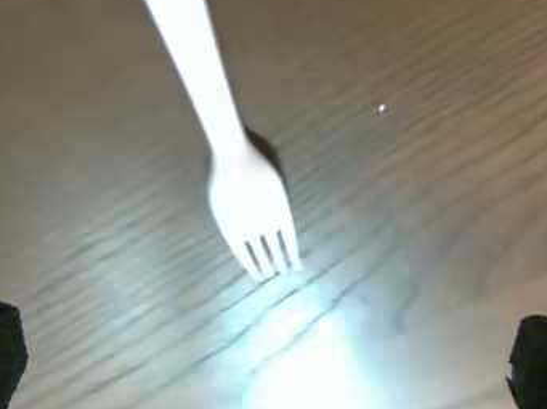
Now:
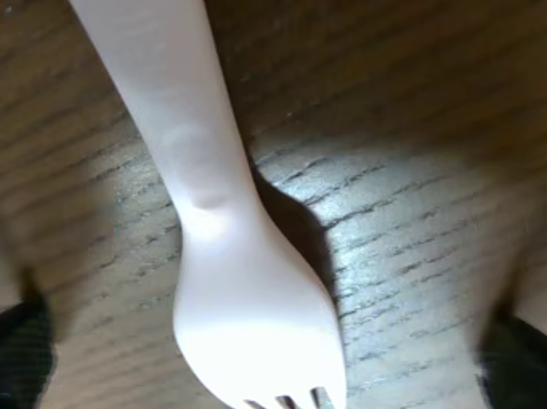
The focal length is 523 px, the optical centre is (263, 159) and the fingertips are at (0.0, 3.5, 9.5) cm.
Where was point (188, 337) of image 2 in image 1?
[216, 197]
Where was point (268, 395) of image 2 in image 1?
[256, 236]
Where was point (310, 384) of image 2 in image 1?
[276, 228]
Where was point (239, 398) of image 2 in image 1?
[242, 241]
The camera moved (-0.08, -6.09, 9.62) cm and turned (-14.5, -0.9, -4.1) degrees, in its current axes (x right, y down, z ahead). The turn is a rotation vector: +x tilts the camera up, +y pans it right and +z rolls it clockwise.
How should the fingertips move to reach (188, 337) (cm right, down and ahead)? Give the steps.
In image 1: (216, 197)
Lens distortion: small
With the camera's turn undone = (216, 197) rotated by (14.5, 0.9, 4.1) degrees = (226, 60)
Parallax in y = 60 − 337 = -277 px
Pixels from centre = 60 − 159 = -99 px
Depth = (focal length × move down − pixels from centre × move ahead) / parallax = (523 × (-6.09) − (-99) × 9.62) / (-277) = (-3185.07 − (-952.38)) / (-277) = -2232.69 / (-277) = 8.1 cm
Right of the camera = (x − centre x) × depth / focal length = (188 − 263) × 8.1 / 523 = -1.2 cm
Down from the camera = (y − centre y) × depth / focal length = (337 − 159) × 8.1 / 523 = 2.8 cm
Offset = (right, down, depth) − fingertips = (-1.2, 2.8, 8.1) − (0.0, 3.5, 9.5) = (-1.2, -0.7, -1.4) cm
Between the fingers? maybe
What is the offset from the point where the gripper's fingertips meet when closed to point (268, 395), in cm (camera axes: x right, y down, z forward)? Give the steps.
In image 1: (256, 236)
Lens distortion: small
With the camera's turn undone = (256, 236) rotated by (14.5, 0.9, 4.1) degrees = (264, 103)
Parallax in y = 103 − 395 = -292 px
Pixels from centre = 103 − 159 = -56 px
Depth = (focal length × move down − pixels from centre × move ahead) / parallax = (523 × (-6.09) − (-56) × 9.62) / (-292) = (-3185.07 − (-538.72)) / (-292) = -2646.35 / (-292) = 9.1 cm
Right of the camera = (x − centre x) × depth / focal length = (268 − 263) × 9.1 / 523 = 0.1 cm
Down from the camera = (y − centre y) × depth / focal length = (395 − 159) × 9.1 / 523 = 4.1 cm
Offset = (right, down, depth) − fingertips = (0.1, 4.1, 9.1) − (0.0, 3.5, 9.5) = (0.1, 0.6, -0.4) cm
Between the fingers? yes
